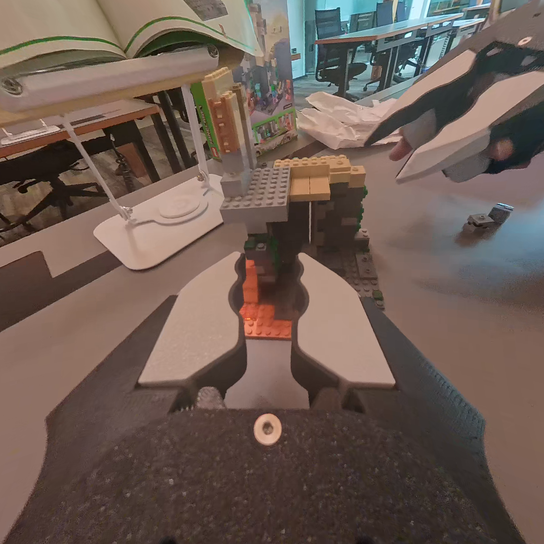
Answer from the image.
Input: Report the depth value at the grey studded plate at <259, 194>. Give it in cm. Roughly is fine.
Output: 17 cm, roughly.
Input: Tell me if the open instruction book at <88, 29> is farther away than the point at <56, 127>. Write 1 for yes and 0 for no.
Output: 0
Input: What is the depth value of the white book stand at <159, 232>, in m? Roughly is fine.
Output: That's 0.32 m.
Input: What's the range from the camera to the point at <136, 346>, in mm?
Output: Its depth is about 71 mm.
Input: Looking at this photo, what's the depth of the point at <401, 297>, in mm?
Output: 209 mm.
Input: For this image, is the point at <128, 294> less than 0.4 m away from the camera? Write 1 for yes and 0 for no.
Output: 1
